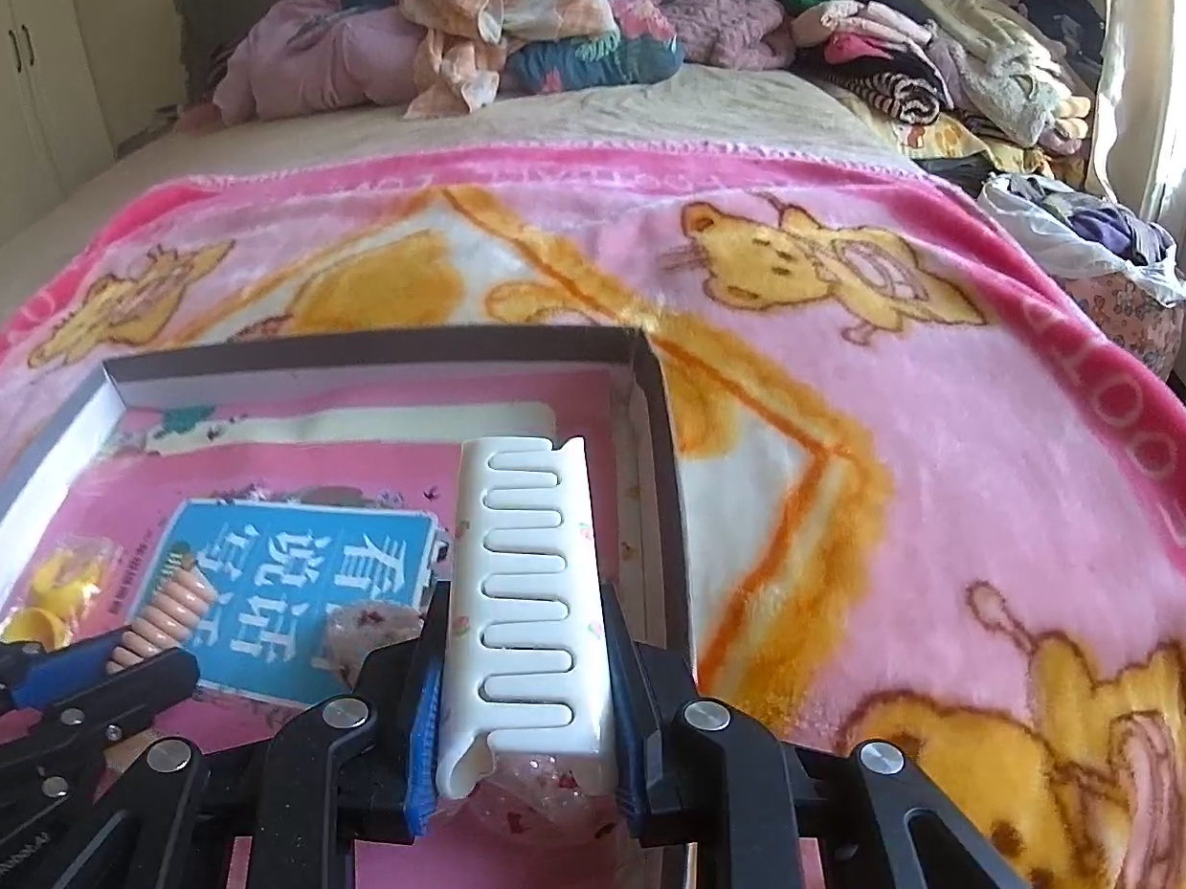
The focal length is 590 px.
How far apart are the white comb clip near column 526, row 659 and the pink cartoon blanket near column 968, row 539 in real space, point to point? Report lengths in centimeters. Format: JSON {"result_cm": 20.2}
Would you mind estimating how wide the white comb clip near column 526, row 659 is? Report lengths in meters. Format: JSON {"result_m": 0.025}
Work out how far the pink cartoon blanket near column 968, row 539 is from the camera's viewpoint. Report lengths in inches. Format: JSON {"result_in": 7.3}
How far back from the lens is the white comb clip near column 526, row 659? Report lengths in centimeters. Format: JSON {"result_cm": 8.9}
